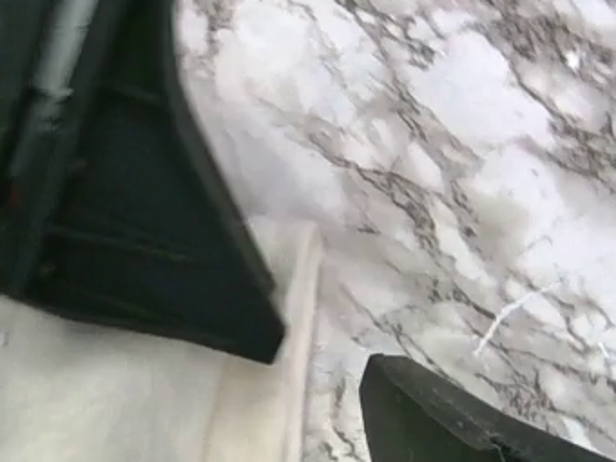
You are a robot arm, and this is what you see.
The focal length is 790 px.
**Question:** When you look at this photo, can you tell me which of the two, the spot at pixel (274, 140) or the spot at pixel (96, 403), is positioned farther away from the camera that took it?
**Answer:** The spot at pixel (274, 140).

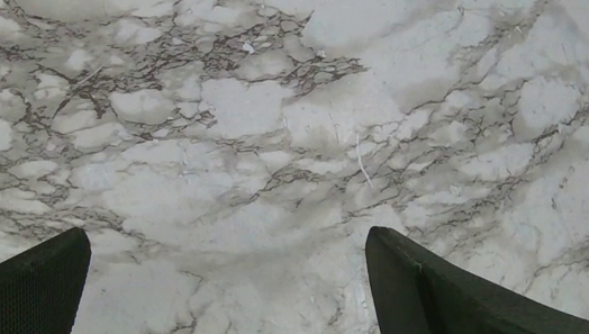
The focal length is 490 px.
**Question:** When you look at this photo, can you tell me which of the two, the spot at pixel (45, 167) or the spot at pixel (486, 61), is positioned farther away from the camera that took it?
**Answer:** The spot at pixel (486, 61).

